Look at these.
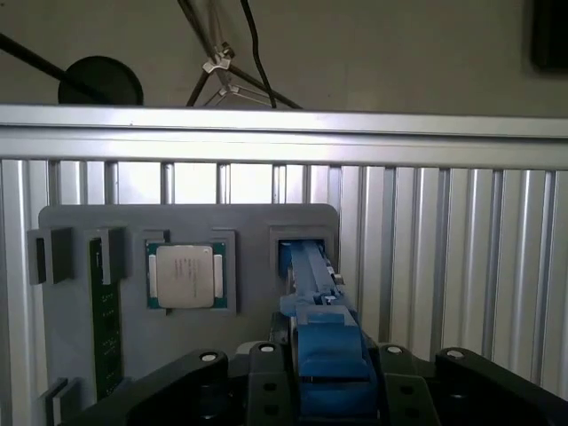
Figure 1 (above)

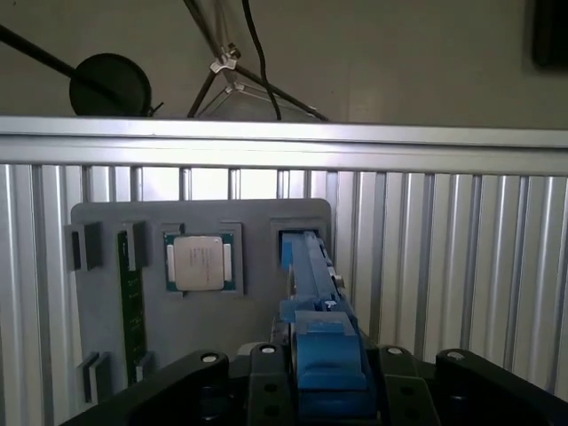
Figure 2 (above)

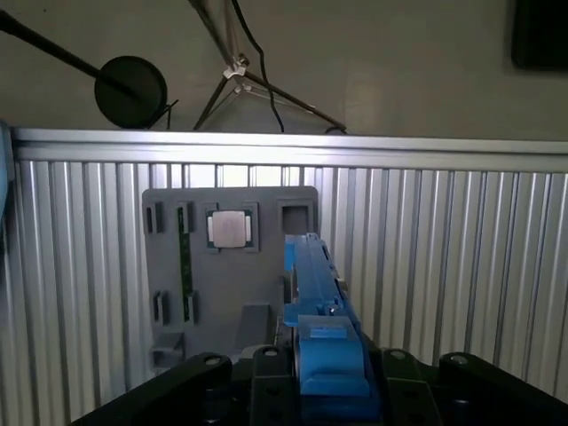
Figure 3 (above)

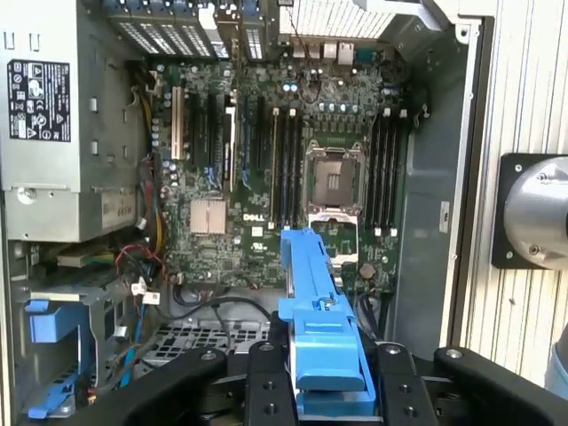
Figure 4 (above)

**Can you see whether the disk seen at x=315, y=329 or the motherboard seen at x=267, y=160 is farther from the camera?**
The motherboard sits farther back.

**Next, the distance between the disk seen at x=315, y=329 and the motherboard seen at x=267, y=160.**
I'd say 35.0cm.

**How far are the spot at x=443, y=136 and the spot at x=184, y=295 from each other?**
37.3cm

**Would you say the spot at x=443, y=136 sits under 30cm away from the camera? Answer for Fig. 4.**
No.

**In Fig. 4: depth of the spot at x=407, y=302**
Estimated at 43.4cm.

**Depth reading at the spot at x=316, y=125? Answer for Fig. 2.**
About 27.9cm from the camera.

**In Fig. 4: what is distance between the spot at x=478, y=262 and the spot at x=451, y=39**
That's roughly 32.4cm.

